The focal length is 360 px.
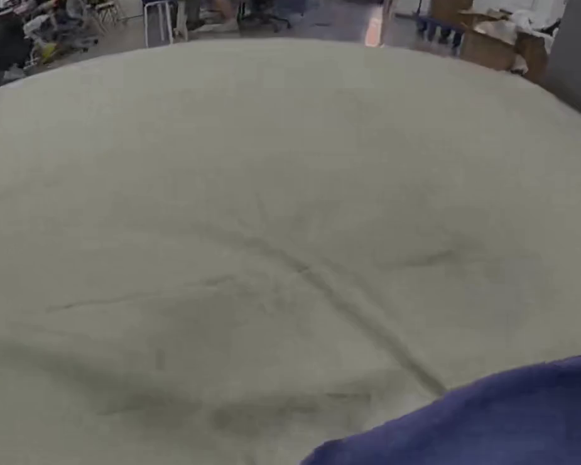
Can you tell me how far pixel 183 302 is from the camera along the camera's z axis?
24.6 centimetres

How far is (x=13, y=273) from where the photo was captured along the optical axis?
26.1cm

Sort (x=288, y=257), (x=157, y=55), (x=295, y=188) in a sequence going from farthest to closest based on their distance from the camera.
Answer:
1. (x=157, y=55)
2. (x=295, y=188)
3. (x=288, y=257)

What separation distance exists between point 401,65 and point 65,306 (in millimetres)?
887

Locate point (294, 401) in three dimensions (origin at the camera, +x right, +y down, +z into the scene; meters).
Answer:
(0.003, 0.099, 0.195)

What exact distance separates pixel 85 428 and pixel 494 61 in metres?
5.01

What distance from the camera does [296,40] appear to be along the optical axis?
3.087 feet

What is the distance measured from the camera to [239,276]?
0.27 metres

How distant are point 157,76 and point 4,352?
0.61 m

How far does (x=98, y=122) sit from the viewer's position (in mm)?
492

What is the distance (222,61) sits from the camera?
2.408 ft

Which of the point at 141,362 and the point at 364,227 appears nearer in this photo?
the point at 141,362

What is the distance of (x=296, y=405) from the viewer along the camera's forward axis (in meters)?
0.19

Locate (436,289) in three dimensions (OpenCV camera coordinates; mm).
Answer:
(118, 42, 273)

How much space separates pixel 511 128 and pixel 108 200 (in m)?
0.69

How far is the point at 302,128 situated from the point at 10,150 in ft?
1.46

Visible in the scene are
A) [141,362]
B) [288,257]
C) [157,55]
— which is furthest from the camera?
[157,55]

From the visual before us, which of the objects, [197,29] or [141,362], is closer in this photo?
[141,362]

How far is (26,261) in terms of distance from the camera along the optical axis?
0.27 m

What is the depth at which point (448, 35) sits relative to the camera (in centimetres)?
460.8

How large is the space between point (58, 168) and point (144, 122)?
0.14 metres

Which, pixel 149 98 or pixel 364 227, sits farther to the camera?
pixel 149 98

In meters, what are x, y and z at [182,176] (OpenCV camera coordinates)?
(-0.112, -0.062, 0.368)
